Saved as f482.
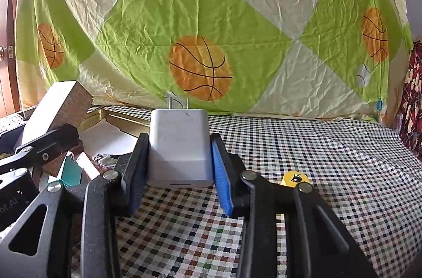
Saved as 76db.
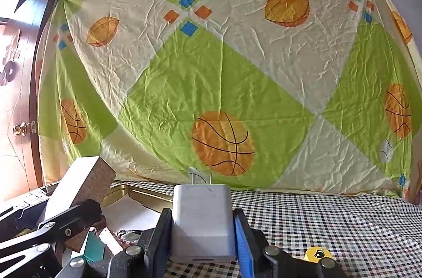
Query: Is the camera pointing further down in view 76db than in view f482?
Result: no
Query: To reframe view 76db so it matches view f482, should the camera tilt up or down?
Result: down
